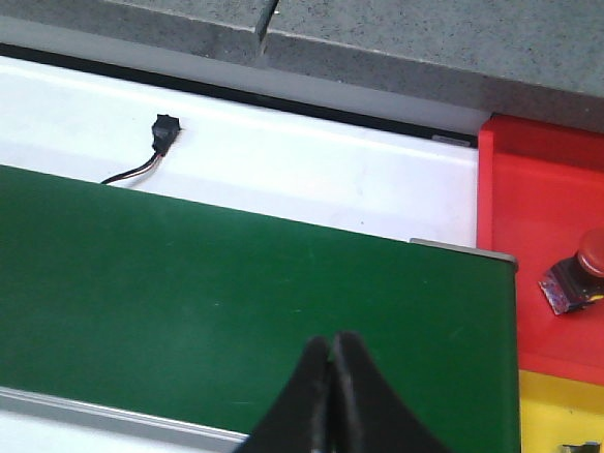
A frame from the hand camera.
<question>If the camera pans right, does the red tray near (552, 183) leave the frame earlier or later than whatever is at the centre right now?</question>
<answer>later</answer>
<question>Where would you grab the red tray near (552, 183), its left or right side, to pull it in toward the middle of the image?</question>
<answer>left</answer>
